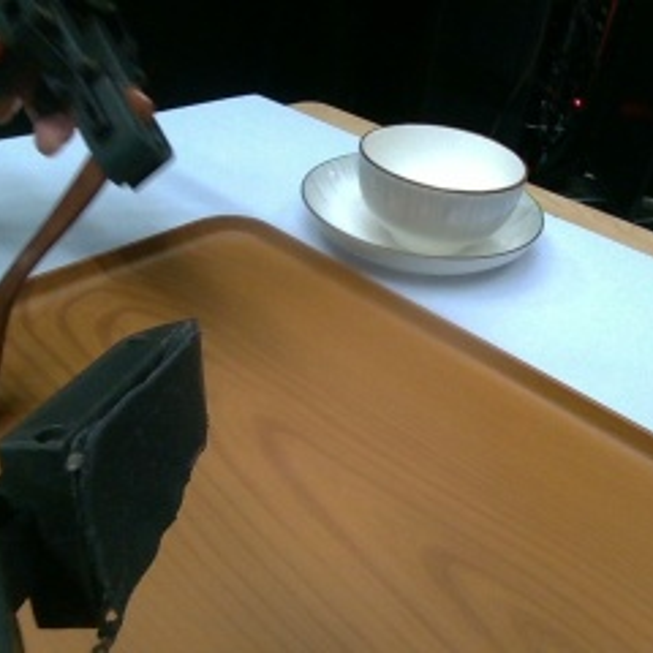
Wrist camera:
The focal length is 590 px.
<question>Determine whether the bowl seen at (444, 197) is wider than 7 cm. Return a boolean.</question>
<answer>true</answer>
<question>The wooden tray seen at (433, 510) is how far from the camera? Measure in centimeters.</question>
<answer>25.0 cm</answer>
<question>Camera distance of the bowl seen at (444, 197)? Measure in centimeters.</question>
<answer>35.8 cm</answer>
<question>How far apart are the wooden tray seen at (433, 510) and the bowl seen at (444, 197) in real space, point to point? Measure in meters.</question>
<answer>0.191 m</answer>
